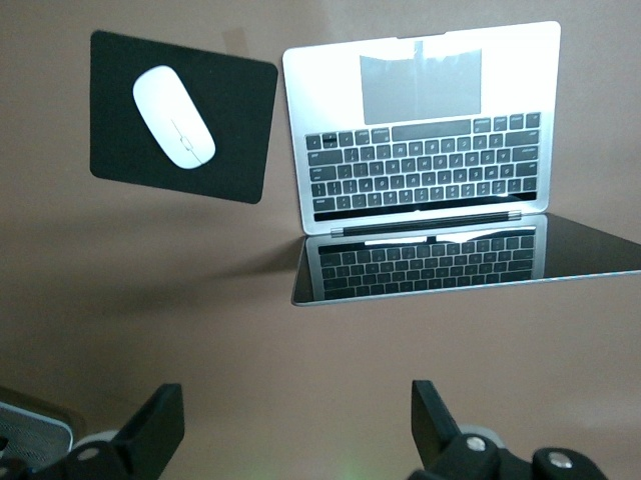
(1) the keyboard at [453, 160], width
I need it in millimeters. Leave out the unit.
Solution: 93
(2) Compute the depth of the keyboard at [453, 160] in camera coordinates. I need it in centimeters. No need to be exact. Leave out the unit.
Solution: 46
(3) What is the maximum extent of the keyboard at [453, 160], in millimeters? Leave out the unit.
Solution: 271
